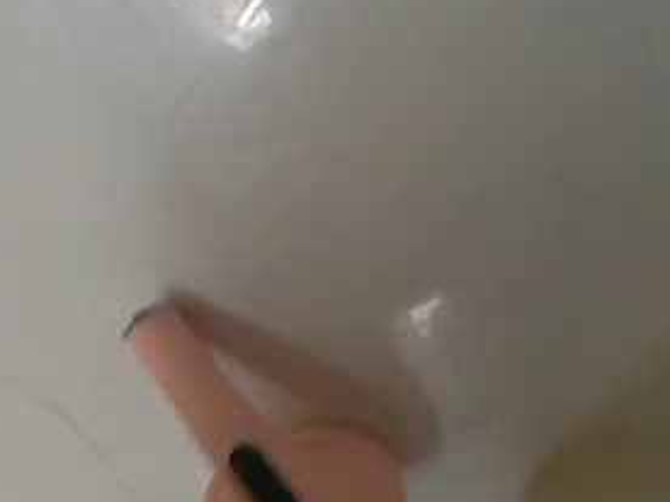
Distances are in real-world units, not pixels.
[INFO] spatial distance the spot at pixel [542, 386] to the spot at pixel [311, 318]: 2 centimetres
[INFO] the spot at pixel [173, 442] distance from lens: 11 centimetres
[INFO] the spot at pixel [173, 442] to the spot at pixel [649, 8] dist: 7 centimetres
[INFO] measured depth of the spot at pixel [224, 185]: 9 centimetres
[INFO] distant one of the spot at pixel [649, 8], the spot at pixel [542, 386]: the spot at pixel [542, 386]
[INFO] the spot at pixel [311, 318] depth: 9 centimetres
